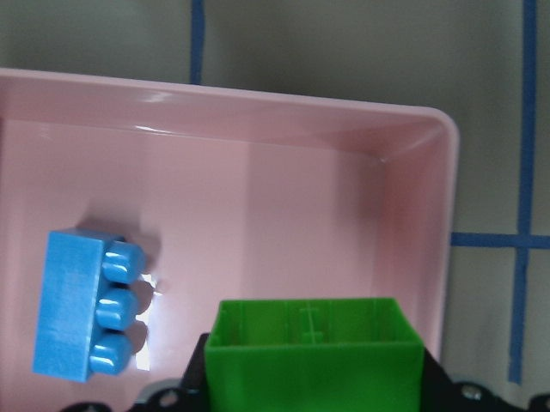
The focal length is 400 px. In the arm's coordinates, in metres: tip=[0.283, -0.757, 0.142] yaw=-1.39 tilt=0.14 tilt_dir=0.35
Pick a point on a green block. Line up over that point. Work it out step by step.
Green block: at (314, 356)
Spot straight below the gripper: (307, 352)
Error right in the picture ≈ 0.001 m
Error up in the picture ≈ 0.012 m
Picture right, in the arm's axes = (cos(yaw), sin(yaw)) = (cos(-1.39), sin(-1.39)) = (0.180, -0.984)
Picture up, in the arm's axes = (-sin(yaw), cos(yaw)) = (0.984, 0.180)
Move = error right × picture right + error up × picture up = 0.001 × (0.180, -0.984) + 0.012 × (0.984, 0.180) = (0.012, 0.001) m
New position = tip + move = (0.283, -0.757) + (0.012, 0.001) = (0.295, -0.756) m
Length of the move = √(0.012² + 0.001²) = 0.012 m
Already lined up (within 0.02 m)? 0.012 < 0.02, so yes
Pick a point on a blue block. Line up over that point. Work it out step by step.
Blue block: at (90, 318)
Spot straight below the gripper: (307, 352)
Error right in the picture ≈ -0.140 m
Error up in the picture ≈ -0.010 m (measured in the arm's xy plane; from this camera angle, the point appears above the landing spot)
Picture right, in the arm's axes = (cos(yaw), sin(yaw)) = (cos(-1.39), sin(-1.39)) = (0.180, -0.984)
Picture up, in the arm's axes = (-sin(yaw), cos(yaw)) = (0.984, 0.180)
Move = error right × picture right + error up × picture up = -0.140 × (0.180, -0.984) + (-0.010) × (0.984, 0.180) = (-0.035, 0.136) m
New position = tip + move = (0.283, -0.757) + (-0.035, 0.136) = (0.248, -0.621) m
Length of the move = √((-0.035)² + 0.136²) = 0.140 m
Already lined up (within 0.02 m)? 0.140 ≥ 0.02, so no
